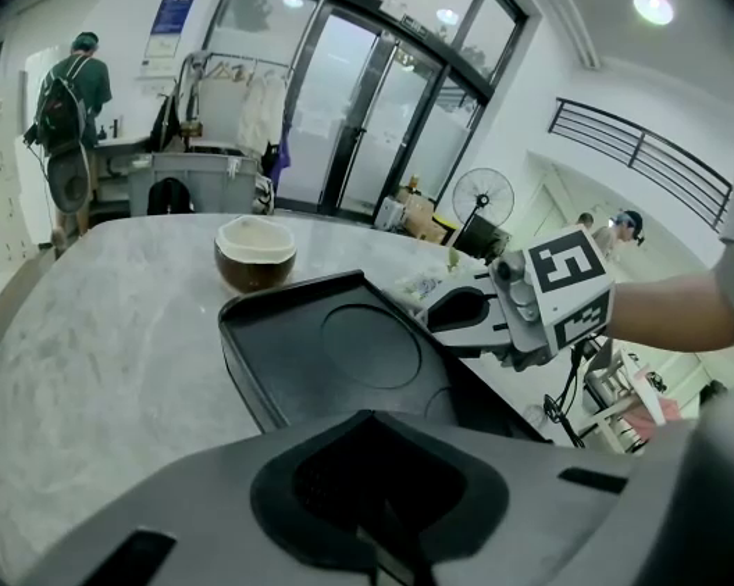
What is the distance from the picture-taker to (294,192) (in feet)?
7.98

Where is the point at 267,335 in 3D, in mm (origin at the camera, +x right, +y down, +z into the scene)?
(-65, 27, 128)

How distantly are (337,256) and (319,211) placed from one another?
260.0 cm

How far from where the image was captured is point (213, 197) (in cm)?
148.4

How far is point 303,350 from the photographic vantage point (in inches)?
5.11

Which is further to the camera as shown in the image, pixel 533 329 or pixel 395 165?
pixel 395 165

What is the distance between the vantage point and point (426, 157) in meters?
2.74

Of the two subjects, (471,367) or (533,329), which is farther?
(471,367)

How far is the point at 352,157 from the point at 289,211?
1.03m

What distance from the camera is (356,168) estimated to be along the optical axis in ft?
8.27

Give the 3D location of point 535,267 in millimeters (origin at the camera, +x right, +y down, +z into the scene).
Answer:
(142, -24, 150)

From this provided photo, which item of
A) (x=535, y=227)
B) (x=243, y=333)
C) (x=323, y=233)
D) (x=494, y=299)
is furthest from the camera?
(x=535, y=227)

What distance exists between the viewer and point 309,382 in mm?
115

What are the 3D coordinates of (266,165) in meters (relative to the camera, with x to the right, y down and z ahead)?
(-0.971, -1.249, 1.786)

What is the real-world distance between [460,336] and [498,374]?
0.609 ft

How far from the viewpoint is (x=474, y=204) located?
8.315ft

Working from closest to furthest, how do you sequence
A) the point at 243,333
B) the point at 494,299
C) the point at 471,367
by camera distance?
the point at 243,333 < the point at 494,299 < the point at 471,367

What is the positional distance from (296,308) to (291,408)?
0.07 metres

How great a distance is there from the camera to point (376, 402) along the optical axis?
0.13 m

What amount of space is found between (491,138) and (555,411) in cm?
366.3

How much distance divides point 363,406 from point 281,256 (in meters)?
0.18

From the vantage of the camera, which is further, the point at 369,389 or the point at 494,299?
the point at 494,299

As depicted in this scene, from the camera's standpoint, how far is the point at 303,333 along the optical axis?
140 millimetres
